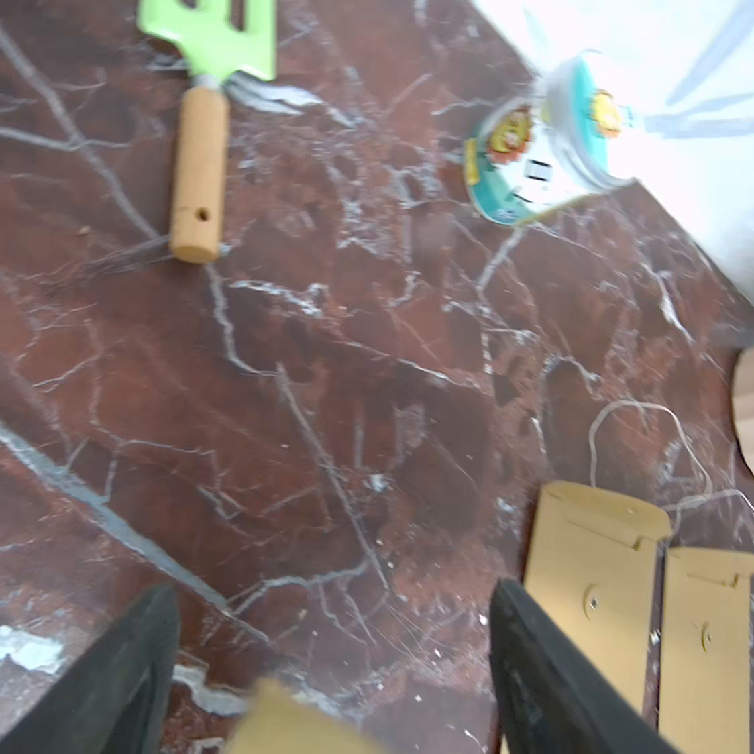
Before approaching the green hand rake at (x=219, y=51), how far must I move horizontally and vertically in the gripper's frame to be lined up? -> Left by 59 mm and up by 112 mm.
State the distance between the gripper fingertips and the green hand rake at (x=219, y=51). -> Roughly 253 mm.
